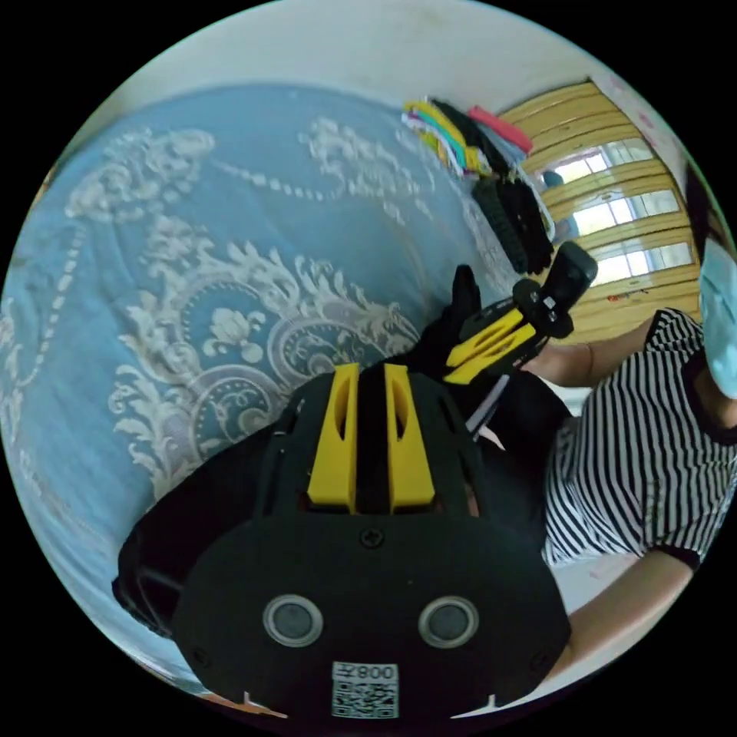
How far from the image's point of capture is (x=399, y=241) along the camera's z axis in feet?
1.029

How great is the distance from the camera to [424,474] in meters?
0.069

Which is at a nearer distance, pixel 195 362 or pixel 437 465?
pixel 437 465

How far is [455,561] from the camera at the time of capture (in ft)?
0.133

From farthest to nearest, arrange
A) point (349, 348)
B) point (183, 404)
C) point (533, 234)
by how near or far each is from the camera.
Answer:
point (533, 234) > point (349, 348) > point (183, 404)

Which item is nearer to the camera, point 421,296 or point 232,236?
point 232,236

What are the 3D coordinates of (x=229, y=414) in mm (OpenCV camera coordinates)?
(-126, 32, 162)

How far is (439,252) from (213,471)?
48.3cm

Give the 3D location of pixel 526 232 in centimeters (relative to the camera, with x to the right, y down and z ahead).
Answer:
(57.1, -54.1, 57.2)

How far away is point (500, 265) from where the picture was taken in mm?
589

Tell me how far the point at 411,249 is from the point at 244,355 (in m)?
0.308

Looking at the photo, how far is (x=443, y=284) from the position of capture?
36.6cm

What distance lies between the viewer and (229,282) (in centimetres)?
17.1

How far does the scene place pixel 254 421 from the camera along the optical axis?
17.5cm

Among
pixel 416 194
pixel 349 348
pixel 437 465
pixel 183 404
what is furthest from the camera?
pixel 416 194

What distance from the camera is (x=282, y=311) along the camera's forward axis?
201mm

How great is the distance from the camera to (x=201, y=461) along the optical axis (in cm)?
14.2

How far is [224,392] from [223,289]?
0.099 meters

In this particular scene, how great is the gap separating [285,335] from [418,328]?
0.189m

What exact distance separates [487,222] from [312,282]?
79.7cm

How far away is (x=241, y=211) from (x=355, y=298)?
0.178m

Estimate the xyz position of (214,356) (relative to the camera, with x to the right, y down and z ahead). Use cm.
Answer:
(-14.1, -1.8, 16.0)

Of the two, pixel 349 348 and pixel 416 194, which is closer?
pixel 349 348
